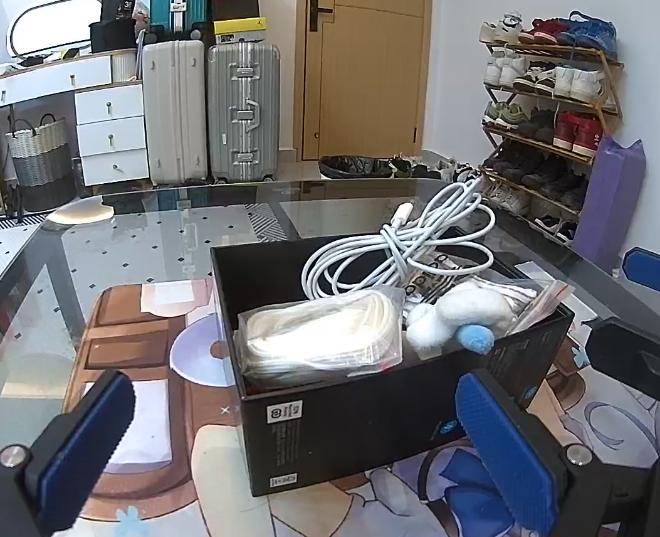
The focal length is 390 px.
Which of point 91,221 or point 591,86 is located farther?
point 591,86

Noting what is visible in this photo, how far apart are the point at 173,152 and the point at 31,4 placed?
1.35m

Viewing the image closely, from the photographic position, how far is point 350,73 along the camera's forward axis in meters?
2.22

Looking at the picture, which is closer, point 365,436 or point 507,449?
point 507,449

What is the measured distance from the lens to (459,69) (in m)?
2.09

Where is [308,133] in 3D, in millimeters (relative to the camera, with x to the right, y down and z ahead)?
(-127, -856, 2350)

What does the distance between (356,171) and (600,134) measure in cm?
100.2

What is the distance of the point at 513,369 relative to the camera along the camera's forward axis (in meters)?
0.18

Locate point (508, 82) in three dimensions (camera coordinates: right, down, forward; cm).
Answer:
(80.0, -80.3, 142.3)

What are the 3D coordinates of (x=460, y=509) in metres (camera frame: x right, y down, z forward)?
(0.066, 0.117, 0.155)

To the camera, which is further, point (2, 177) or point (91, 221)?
point (2, 177)

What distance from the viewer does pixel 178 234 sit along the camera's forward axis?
41.3cm

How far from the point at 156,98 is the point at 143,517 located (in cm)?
178.6

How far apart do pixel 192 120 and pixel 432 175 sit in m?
1.24

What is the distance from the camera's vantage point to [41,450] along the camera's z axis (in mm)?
56

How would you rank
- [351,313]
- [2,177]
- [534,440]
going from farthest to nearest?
[2,177] > [351,313] > [534,440]

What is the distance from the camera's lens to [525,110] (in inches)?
61.89

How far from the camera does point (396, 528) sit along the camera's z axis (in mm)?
147

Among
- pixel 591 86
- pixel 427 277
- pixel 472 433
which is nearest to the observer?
pixel 472 433

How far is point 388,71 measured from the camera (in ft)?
7.51

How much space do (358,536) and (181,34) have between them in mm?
1904

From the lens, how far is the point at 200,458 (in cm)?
17.0

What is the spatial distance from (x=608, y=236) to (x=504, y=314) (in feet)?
4.79
